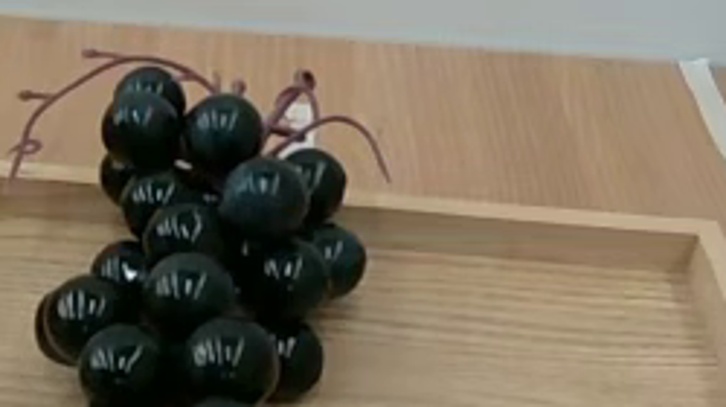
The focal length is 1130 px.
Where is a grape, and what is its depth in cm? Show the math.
Location: (198, 309)
Edge pixels: (144, 313), (223, 271)
Size in pixels = √((223 - 144)² + (313 - 271)²) = 89 px
Real size ≈ 2.0 cm
Distance = focal length × real size / size in pixels = 1130 × 2.0 / 89 = 25.4 cm
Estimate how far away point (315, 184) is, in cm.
30.4
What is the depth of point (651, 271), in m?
0.342
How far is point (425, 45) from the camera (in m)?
0.479
